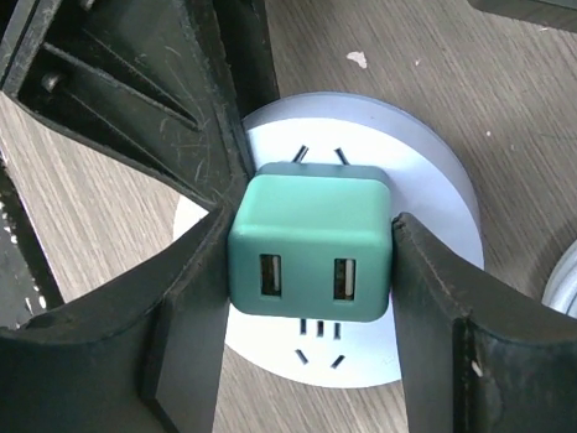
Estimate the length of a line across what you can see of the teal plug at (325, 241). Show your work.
True span ≈ 3.8 cm
Endpoints: (229, 239), (391, 244)
Apparent span = sqrt((391 - 229)^2 + (244 - 239)^2) = 162 px
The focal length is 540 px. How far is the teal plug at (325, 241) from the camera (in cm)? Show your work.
Depth = focal length * true span / apparent span = 540 * 3.8 / 162 = 12.7 cm
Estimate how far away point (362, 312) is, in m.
0.128
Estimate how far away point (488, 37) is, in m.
0.237
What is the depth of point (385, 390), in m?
0.242
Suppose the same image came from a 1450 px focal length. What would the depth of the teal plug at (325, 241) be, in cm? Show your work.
Depth = focal length * true span / apparent span = 1450 * 3.8 / 162 = 34.0 cm
